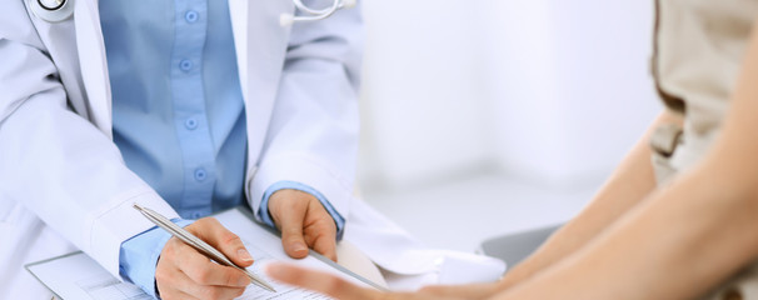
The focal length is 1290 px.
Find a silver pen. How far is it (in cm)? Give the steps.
Pixel: (198, 244)
Edge pixels: (134, 204), (275, 291)
Size in pixels = √((275 - 134)² + (291 - 204)²) = 166 px
Actual size ≈ 12.5 cm
Distance from the camera = focal length × actual size / size in pixels = 1290 × 12.5 / 166 = 97.1 cm
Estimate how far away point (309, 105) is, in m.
1.246
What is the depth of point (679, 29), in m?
0.771
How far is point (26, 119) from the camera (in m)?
1.122
